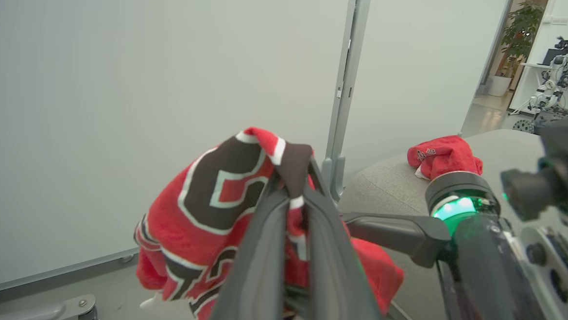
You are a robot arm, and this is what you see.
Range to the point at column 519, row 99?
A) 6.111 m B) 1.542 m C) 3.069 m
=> C
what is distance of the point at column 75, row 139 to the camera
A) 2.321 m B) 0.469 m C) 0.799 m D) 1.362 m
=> B
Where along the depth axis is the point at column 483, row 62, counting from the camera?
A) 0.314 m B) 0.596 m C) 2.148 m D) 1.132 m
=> D
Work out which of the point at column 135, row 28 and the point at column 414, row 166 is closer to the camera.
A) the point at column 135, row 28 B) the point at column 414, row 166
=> A
